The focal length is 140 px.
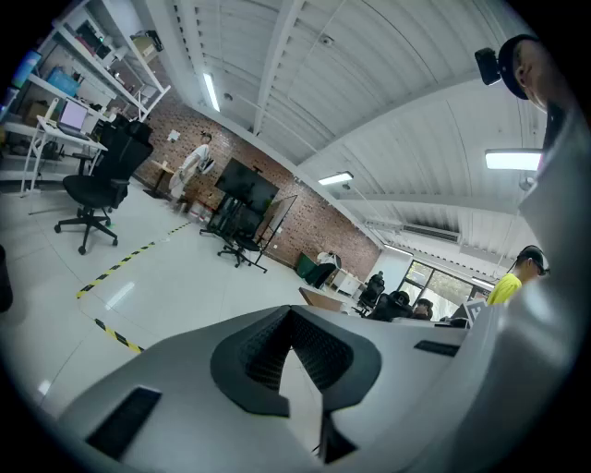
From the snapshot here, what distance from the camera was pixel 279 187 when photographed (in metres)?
3.825

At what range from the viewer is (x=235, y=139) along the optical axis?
3197mm

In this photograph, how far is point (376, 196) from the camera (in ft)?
10.160

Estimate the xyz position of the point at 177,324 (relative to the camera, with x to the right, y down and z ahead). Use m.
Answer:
(-0.876, 0.709, 0.771)

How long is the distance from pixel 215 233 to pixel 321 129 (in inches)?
121.54

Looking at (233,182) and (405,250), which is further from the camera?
(405,250)

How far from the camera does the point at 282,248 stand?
4166 mm

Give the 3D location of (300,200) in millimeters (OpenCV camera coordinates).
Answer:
(239, -935, 4102)

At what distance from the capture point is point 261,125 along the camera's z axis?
3028 millimetres

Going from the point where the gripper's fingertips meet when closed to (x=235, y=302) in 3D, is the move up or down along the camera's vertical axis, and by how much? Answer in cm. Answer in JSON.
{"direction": "down", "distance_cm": 78.1}

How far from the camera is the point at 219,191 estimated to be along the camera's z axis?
3.060 m

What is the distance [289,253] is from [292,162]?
2.809m

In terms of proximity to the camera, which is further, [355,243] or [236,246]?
[355,243]

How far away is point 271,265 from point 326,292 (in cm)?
190.8

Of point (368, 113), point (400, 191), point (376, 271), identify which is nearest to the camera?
point (368, 113)

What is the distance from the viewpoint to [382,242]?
5.429m

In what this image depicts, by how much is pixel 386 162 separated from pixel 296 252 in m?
3.347

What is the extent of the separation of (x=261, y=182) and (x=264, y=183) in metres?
0.064

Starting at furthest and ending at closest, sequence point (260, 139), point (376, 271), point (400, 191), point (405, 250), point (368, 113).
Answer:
1. point (376, 271)
2. point (405, 250)
3. point (260, 139)
4. point (400, 191)
5. point (368, 113)

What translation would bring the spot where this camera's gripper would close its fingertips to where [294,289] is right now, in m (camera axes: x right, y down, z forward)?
(0.026, 1.184, 2.769)

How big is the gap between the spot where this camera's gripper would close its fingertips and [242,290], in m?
1.976

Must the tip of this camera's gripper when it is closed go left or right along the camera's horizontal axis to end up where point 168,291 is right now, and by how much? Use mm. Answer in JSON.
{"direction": "left", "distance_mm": 1145}

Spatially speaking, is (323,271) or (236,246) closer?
(236,246)

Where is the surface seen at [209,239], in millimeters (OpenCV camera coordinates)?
(-1719, 156, 2639)

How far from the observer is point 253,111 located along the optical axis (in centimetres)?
259.1

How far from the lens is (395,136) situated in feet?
4.954

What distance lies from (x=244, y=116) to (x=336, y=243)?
4813 millimetres
